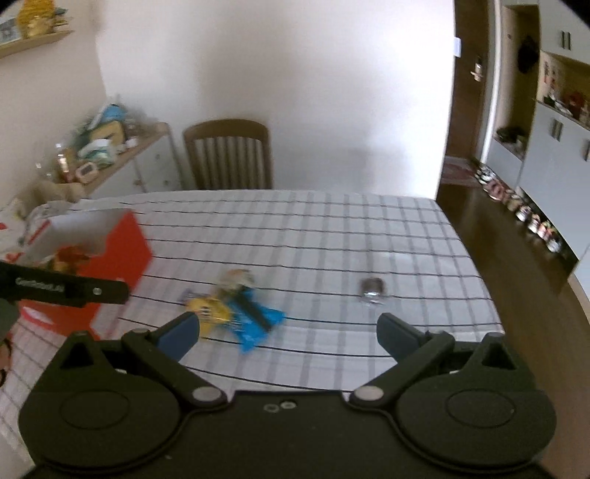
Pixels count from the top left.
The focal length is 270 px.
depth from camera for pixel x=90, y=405 about 0.04 metres
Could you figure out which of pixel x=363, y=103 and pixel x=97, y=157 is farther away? pixel x=363, y=103
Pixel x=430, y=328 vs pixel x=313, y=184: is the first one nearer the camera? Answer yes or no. yes
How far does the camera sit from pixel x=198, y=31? about 0.82 metres
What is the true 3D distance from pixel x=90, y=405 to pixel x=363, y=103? about 1.14 metres
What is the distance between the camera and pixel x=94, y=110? about 0.93 metres
